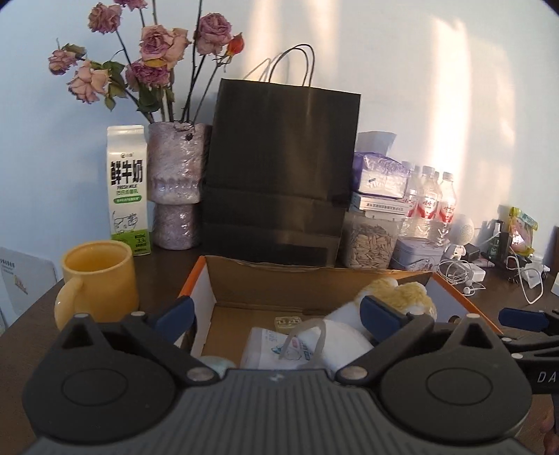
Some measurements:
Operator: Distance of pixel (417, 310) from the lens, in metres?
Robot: Looks like 0.19 metres.
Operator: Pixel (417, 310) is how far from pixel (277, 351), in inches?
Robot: Around 5 inches, point to point.
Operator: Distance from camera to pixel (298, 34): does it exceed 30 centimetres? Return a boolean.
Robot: True
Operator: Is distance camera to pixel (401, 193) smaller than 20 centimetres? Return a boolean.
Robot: False
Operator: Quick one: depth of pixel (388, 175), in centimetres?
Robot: Around 42 centimetres.
